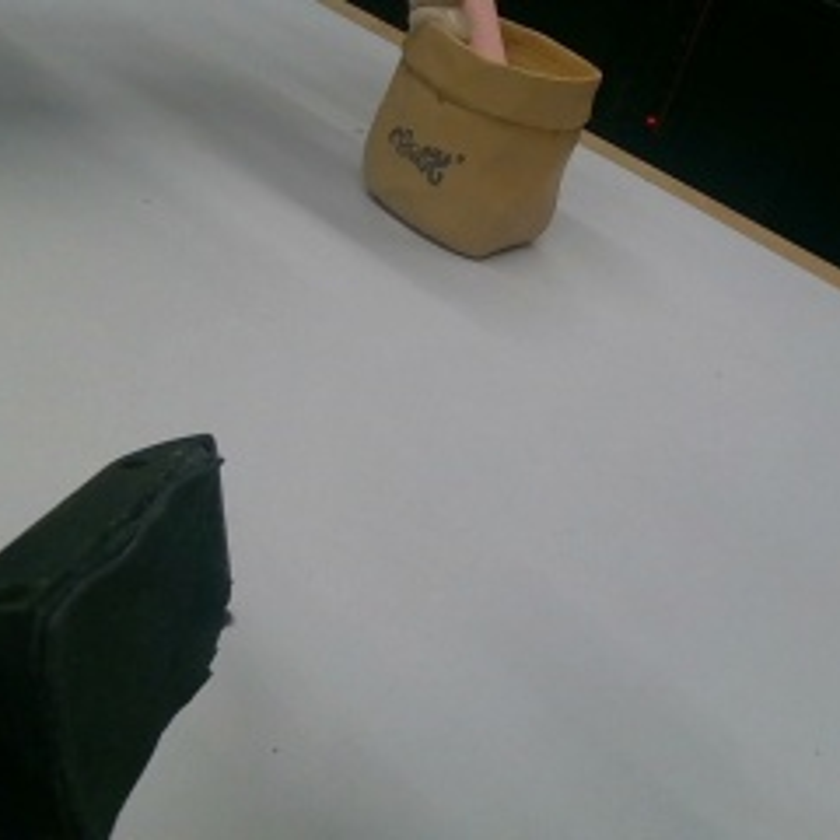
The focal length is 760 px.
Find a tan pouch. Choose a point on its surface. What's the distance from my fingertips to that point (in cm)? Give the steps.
Where the fingertips would meet: pixel (545, 464), depth ≈ 11.2 cm
Tan pouch: pixel (477, 124), depth ≈ 28.2 cm
Forward = object depth - fingertip depth = 28.2 - 11.2 = 17.0 cm
Right of the fingertips ≈ -1.1 cm
Down from the fingertips ≈ -11.6 cm
Total distance = √(forward² + right² + down²) = √(17.0² + (-1.1)² + (-11.6)²) = 20.6 cm
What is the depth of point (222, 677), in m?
0.148
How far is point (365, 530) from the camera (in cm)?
18.8
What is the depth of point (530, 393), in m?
0.253
